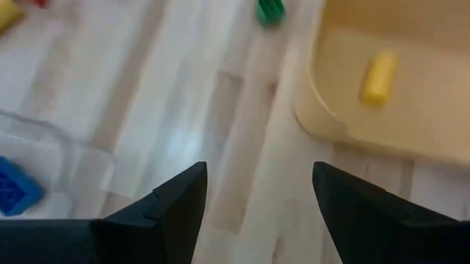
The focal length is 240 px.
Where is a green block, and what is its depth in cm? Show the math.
Position in the image: (268, 17)
Edge pixels: (257, 13), (285, 13)
Span in pixels = 285 - 257 = 28 px
Actual span ≈ 3.6 cm
Depth = focal length · actual span / span in pixels = 240 · 3.6 / 28 = 30.9 cm
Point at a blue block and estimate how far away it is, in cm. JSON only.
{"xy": [22, 193], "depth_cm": 25.4}
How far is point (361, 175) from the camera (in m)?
0.29
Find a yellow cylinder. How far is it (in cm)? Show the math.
Position in the image: (384, 63)
Edge pixels: (372, 106), (387, 51)
Span in pixels = √((387 - 372)² + (106 - 51)²) = 57 px
Actual span ≈ 7.5 cm
Depth = focal length · actual span / span in pixels = 240 · 7.5 / 57 = 31.6 cm
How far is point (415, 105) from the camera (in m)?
0.30
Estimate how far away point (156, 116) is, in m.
0.29
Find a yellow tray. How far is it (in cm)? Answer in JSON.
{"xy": [416, 28], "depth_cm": 29.0}
